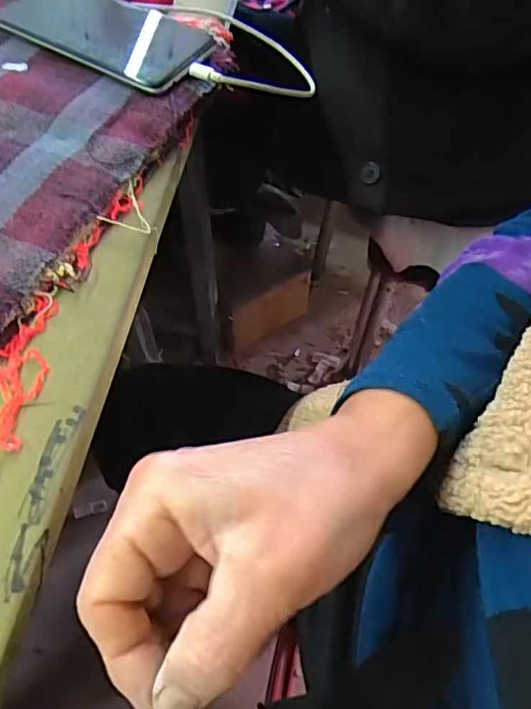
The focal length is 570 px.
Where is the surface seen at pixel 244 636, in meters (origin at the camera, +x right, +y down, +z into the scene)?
(-0.006, 0.080, 0.165)

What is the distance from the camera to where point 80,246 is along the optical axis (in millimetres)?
316

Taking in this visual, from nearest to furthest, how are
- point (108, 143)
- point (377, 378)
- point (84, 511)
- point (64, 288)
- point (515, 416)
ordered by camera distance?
point (515, 416) < point (377, 378) < point (64, 288) < point (108, 143) < point (84, 511)

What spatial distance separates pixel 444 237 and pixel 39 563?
672mm

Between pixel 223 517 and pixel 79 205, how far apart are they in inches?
8.54

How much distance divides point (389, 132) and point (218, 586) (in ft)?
1.834

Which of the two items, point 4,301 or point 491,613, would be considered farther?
point 4,301

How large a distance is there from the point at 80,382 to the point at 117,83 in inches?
8.98

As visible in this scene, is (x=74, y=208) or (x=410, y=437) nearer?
(x=410, y=437)

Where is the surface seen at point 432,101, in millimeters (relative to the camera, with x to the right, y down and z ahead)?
(170, -257, 577)

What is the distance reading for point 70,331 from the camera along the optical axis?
292mm

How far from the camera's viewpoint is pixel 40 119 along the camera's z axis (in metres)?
0.362

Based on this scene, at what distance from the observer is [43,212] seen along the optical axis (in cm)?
31.7

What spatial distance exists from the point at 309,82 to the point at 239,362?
2.518ft

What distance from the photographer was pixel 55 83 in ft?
1.247

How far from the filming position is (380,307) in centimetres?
96.5

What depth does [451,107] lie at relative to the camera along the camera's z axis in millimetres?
579

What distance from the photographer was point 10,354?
0.929 ft

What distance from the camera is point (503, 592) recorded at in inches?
8.50

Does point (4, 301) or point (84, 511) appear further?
point (84, 511)

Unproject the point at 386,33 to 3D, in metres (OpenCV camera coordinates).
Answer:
(0.109, -0.288, 0.507)

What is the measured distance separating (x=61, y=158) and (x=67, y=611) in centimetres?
81.9

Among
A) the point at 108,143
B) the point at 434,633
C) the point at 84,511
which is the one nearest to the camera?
the point at 434,633
